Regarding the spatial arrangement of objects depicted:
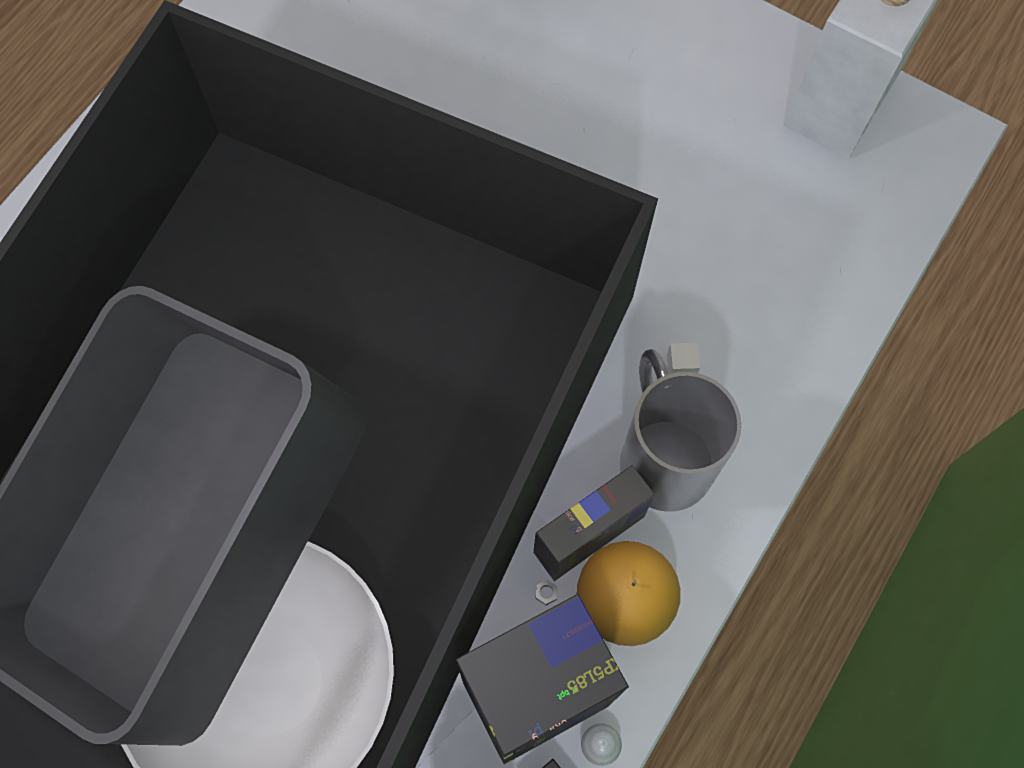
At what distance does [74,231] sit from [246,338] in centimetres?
21.0

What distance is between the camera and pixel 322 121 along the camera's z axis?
3.035 feet

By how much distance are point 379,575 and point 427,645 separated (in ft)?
0.214

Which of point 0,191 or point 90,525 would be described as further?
point 0,191

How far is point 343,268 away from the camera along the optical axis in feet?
3.239

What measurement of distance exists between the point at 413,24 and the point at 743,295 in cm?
39.4

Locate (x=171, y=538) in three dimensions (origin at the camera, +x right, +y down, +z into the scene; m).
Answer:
(-0.241, 0.109, 0.828)

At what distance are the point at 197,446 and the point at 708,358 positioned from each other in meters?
0.413

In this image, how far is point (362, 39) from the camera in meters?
1.069

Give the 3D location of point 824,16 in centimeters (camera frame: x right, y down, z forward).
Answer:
(52.0, -61.1, 194.6)

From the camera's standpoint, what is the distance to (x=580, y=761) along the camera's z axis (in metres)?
0.857

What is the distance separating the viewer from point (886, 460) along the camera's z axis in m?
1.685

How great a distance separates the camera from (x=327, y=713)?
85.8 cm

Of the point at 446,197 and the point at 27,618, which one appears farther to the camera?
the point at 446,197

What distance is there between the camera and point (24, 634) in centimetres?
83.8

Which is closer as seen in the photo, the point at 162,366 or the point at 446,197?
the point at 162,366

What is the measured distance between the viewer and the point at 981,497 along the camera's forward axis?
138.4cm
